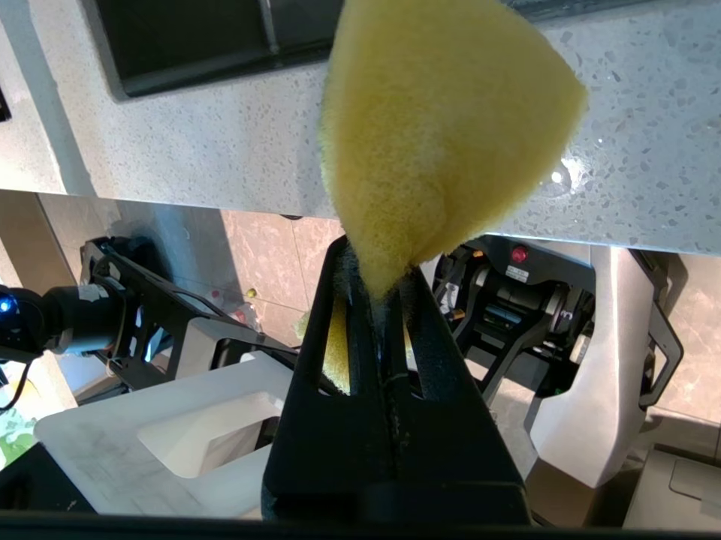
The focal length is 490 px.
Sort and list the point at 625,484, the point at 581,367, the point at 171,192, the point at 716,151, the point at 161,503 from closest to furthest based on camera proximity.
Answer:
the point at 716,151 < the point at 161,503 < the point at 171,192 < the point at 581,367 < the point at 625,484

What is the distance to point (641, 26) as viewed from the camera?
19.7 cm

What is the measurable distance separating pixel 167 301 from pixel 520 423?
1016mm

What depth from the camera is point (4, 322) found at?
483 mm

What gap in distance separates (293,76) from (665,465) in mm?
1270

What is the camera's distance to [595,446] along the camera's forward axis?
1.040 metres

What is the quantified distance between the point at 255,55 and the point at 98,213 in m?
2.669

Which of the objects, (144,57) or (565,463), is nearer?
(144,57)

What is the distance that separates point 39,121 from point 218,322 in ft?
1.110

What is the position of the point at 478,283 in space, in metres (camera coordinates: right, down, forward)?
(0.258, 0.029, 1.093)

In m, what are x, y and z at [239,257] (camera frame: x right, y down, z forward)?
(-0.501, -0.051, 1.963)

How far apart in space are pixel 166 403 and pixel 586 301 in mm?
898

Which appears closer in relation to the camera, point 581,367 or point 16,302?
point 16,302

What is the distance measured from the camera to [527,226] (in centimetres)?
25.8

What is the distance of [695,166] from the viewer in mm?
206

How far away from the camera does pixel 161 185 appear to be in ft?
1.492

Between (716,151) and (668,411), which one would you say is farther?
(668,411)

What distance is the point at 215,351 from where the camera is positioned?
52.8 centimetres

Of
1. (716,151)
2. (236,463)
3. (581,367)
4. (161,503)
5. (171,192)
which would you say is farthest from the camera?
(581,367)

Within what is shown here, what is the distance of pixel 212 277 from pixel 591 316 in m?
1.591

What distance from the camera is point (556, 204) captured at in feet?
0.800

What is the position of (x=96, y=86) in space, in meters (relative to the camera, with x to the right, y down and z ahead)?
(-0.261, -0.181, 0.454)

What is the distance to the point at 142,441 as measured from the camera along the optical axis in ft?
1.085
